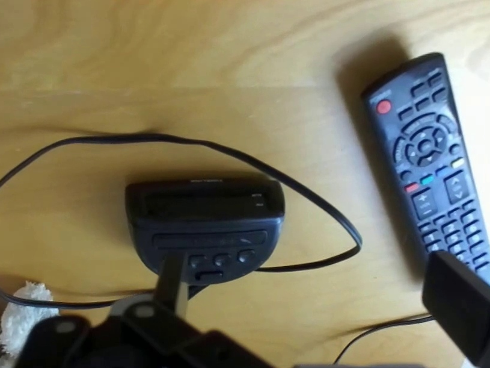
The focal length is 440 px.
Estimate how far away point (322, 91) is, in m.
0.272
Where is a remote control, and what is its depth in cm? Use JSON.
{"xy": [409, 98], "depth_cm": 25.8}
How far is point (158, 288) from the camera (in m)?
0.128
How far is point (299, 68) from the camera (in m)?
0.263
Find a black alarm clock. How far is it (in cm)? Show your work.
Position in the image: (208, 217)
Edges: (130, 234), (280, 229)
Apparent size = sqrt((280 - 130)**2 + (234 - 229)**2) = 150 px
Real size ~ 9.1 cm
Depth = focal length * real size / apparent size = 440 * 9.1 / 150 = 26.7 cm
